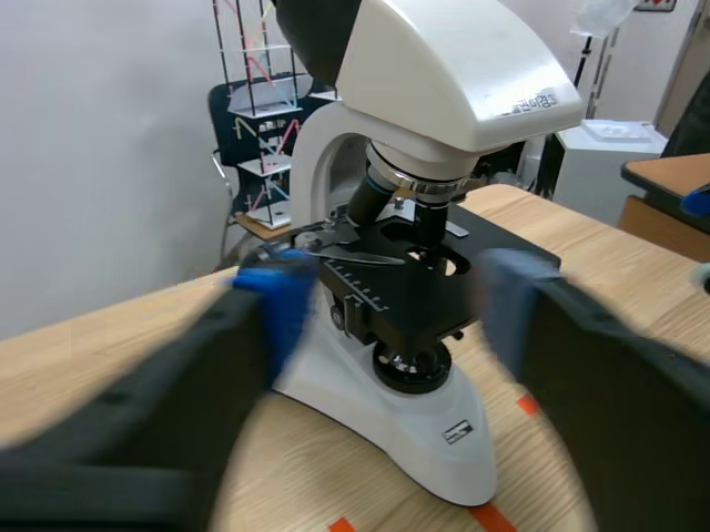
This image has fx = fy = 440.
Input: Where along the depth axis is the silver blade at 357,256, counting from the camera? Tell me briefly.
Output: In this image, the depth of the silver blade at 357,256 is roughly 28.9 cm.
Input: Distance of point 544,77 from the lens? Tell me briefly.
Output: Point 544,77 appears at a camera distance of 21.5 cm.
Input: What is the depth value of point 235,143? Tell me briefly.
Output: Point 235,143 has a depth from the camera of 128.7 cm.
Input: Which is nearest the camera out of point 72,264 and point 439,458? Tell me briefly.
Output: Between point 72,264 and point 439,458, the lens is nearest to point 439,458.
